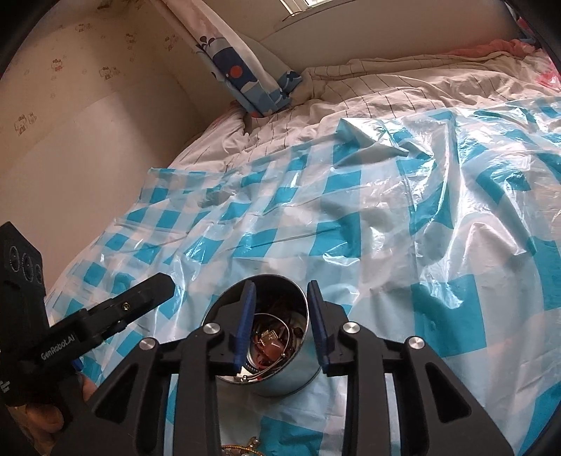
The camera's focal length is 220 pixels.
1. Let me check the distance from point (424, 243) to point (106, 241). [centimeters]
Estimated: 64.8 centimeters.
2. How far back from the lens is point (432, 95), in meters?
It's about 0.348 meters away.
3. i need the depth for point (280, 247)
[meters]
I'd estimate 0.264 meters.
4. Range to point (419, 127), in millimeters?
288 millimeters from the camera.
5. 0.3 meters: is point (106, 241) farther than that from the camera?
Yes
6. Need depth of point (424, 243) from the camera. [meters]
The camera is 0.147 meters from point (424, 243).
